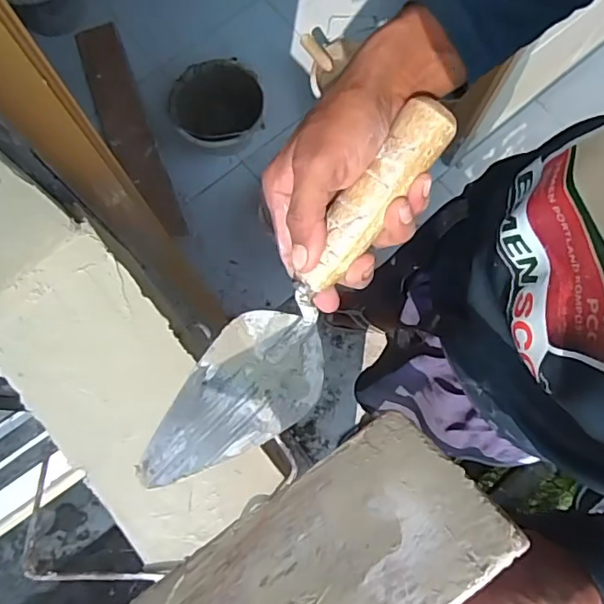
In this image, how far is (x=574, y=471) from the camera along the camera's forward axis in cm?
44.6

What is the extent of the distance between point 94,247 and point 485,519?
0.344m

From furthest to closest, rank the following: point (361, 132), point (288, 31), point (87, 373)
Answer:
point (288, 31) > point (87, 373) > point (361, 132)

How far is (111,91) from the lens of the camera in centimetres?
163.0

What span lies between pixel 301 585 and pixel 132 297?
265 millimetres

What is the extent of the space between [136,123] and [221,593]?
1.597 metres

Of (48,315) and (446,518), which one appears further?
(48,315)

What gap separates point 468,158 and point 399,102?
135.8 cm

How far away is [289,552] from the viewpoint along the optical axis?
0.227 metres

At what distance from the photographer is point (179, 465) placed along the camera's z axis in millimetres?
377

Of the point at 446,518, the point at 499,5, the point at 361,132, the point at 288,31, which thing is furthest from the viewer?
the point at 288,31

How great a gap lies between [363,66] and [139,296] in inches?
9.15

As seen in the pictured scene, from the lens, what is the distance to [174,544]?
37.6cm

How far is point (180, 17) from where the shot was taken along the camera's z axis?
1697 mm

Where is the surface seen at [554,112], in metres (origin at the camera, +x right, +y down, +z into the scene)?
(0.730, -0.546, 1.559)

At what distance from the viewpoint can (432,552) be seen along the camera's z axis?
20.5cm

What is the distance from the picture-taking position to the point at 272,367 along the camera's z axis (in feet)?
1.262

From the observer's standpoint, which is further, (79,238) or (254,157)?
(254,157)

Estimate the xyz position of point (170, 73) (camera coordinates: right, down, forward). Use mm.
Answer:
(-394, -687, 1621)

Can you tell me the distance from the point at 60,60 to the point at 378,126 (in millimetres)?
1604

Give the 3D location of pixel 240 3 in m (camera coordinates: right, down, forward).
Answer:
(-0.196, -0.958, 1.731)

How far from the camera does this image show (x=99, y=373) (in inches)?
15.82

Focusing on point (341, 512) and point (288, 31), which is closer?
point (341, 512)
